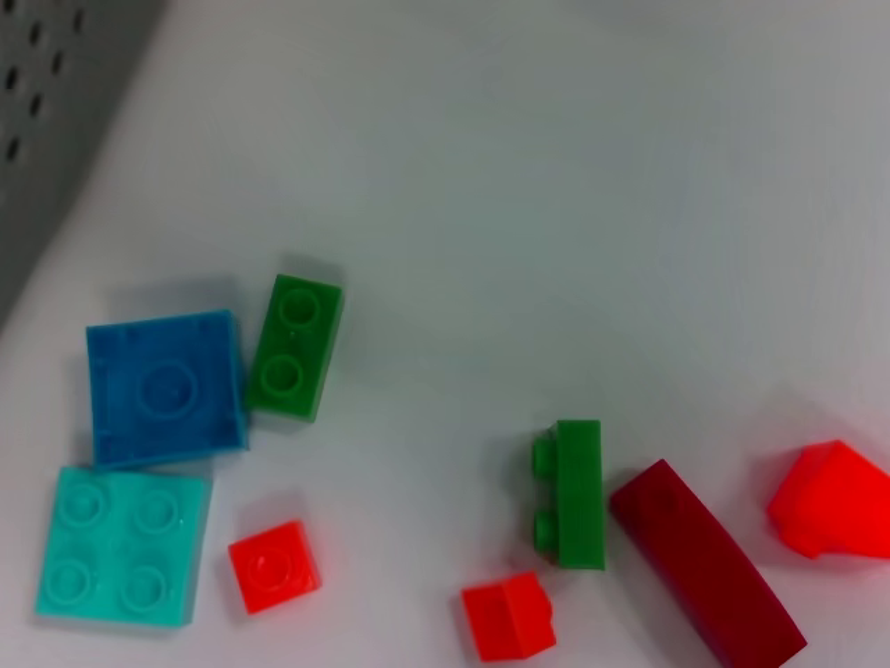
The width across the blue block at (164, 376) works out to 3.3 centimeters.
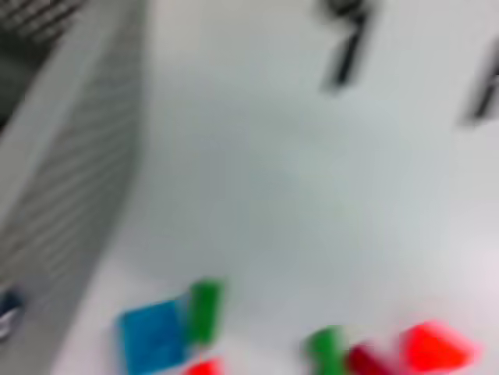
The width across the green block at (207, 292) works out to 1.5 centimeters.
